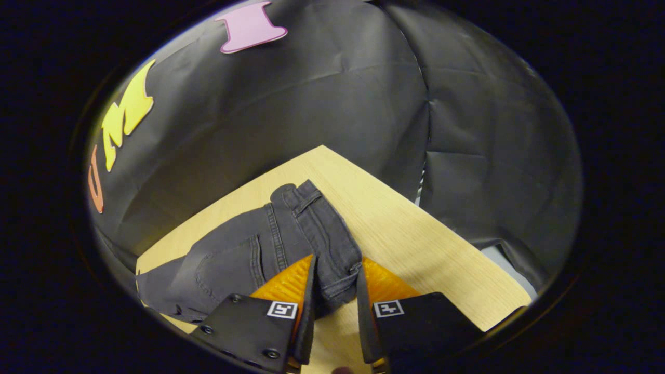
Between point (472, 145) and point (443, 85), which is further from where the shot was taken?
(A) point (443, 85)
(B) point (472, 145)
B
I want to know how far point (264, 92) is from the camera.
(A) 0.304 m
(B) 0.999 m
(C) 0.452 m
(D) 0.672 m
A
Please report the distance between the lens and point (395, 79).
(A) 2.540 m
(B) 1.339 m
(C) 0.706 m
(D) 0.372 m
D
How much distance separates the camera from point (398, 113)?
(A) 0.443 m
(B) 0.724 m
A
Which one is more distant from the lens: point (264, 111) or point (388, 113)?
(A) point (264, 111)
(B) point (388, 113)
B
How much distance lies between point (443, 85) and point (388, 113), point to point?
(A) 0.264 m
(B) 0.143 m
A
